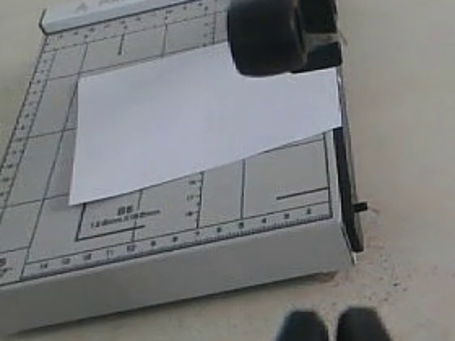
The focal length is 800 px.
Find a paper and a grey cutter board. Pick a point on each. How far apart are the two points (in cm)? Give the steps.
Paper: at (169, 117), depth ≈ 40.9 cm
Grey cutter board: at (249, 223), depth ≈ 34.2 cm
Difference across the image ≈ 6.8 cm
Depth difference = 40.9 − 34.2 = 6.7 cm
Total distance = √(difference across the image² + depth difference²) = √(6.8² + 6.7²) = 9.5 cm
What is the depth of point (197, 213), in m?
0.35
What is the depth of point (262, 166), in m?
0.37
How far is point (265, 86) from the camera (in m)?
0.41
